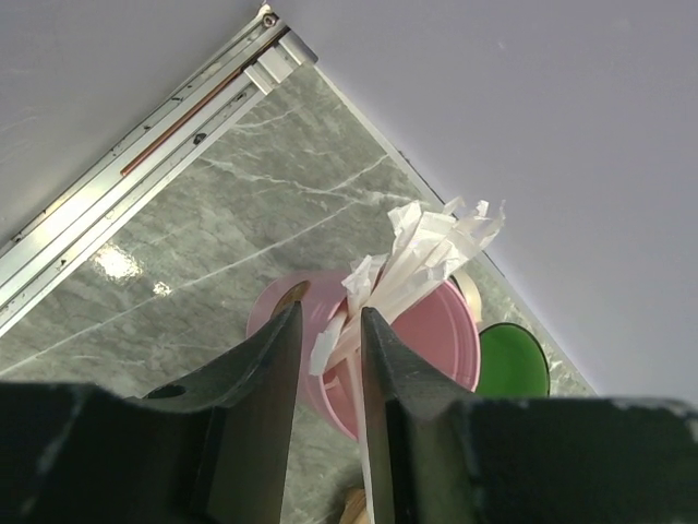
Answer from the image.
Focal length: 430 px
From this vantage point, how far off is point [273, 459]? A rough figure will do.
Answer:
About 4 in.
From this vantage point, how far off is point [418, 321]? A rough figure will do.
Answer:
About 11 in.
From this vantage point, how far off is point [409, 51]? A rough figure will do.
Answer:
About 13 in.
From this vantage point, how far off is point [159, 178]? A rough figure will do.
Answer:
About 13 in.
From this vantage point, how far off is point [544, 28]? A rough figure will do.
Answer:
About 10 in.
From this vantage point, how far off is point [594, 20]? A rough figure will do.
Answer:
About 9 in.
